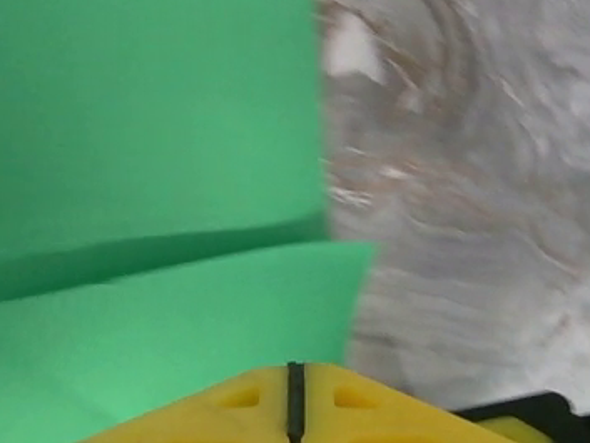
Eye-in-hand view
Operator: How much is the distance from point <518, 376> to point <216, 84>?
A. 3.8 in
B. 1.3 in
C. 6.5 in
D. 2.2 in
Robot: C. 6.5 in
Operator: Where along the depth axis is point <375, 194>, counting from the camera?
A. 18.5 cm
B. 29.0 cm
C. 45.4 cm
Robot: A. 18.5 cm
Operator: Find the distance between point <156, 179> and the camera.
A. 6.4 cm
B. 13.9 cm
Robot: B. 13.9 cm
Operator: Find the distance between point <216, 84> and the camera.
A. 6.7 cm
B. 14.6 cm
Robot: B. 14.6 cm
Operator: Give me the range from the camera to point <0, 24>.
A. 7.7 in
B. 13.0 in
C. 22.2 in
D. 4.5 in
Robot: D. 4.5 in
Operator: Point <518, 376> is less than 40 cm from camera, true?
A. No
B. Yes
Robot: B. Yes
